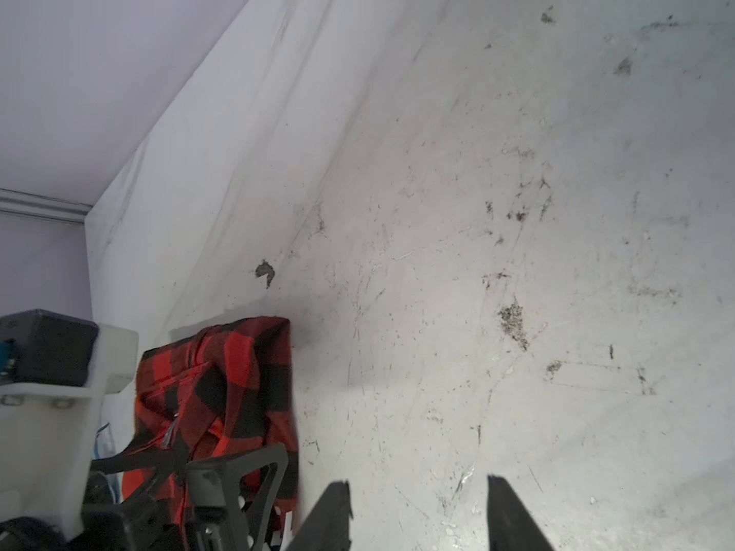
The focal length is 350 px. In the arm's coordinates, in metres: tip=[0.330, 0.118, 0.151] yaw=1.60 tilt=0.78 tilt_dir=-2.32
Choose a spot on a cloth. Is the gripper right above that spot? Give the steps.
Cloth: at (211, 382)
Spot straight below the gripper: (541, 401)
Gap right in the image ≈ -0.274 m
Gap up in the image ≈ -0.006 m (as if seen from straight overhead; perspective puts the point's pixel above the landing spot)
Image right, in the arm's axes = (cos(yaw), sin(yaw)) = (cos(1.60), sin(1.60)) = (-0.029, 1.000)
Image up, in the arm's axes = (-sin(yaw), cos(yaw)) = (-1.000, -0.029)
Move = gap right · image right + gap up · image up = -0.274 · (-0.029, 1.000) + (-0.006) · (-1.000, -0.029) = (0.014, -0.274) m
New position = tip + move = (0.330, 0.118) + (0.014, -0.274) = (0.344, -0.156) m
Length of the move = √(0.014² + (-0.274)²) = 0.274 m
Lined up (within 0.02 m)? 0.274 ≥ 0.02, so no
